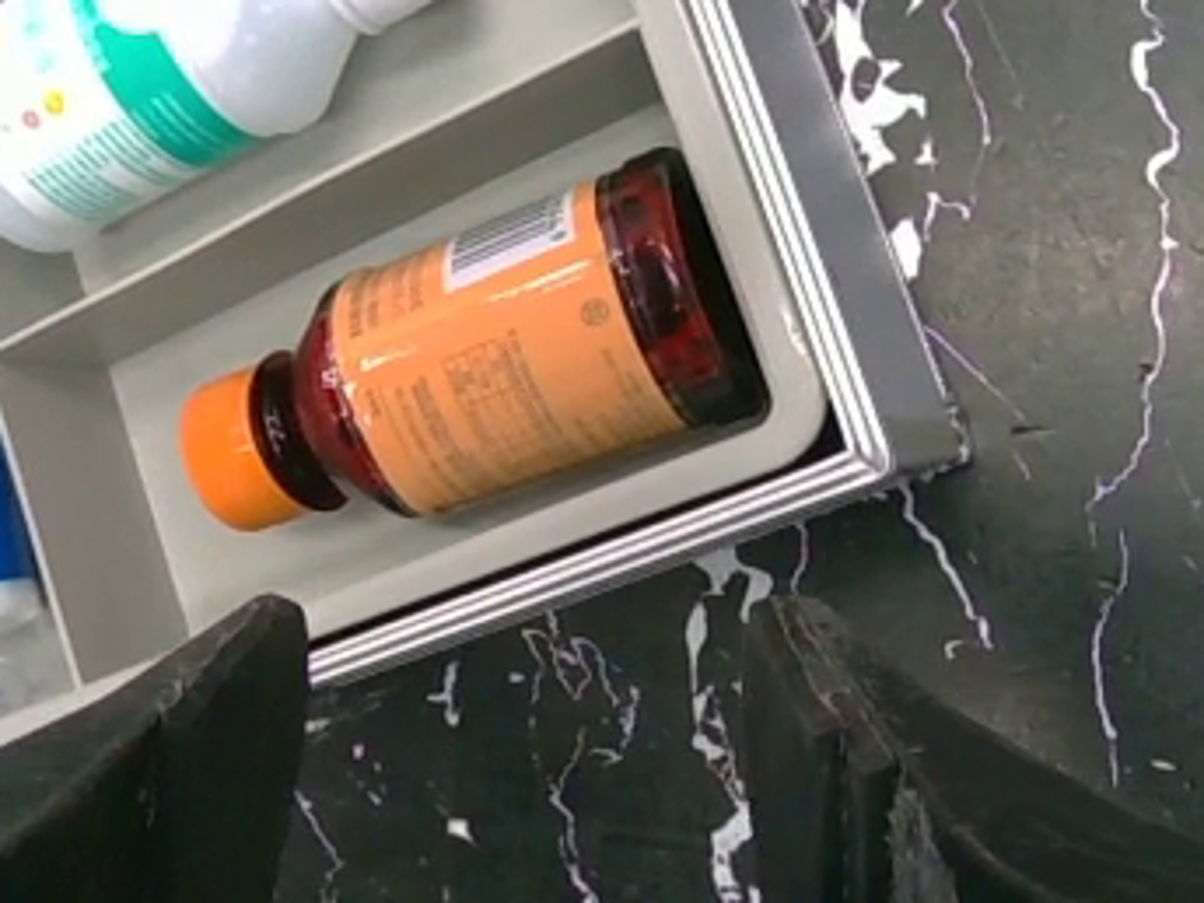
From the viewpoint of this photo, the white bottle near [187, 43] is 9 in away.
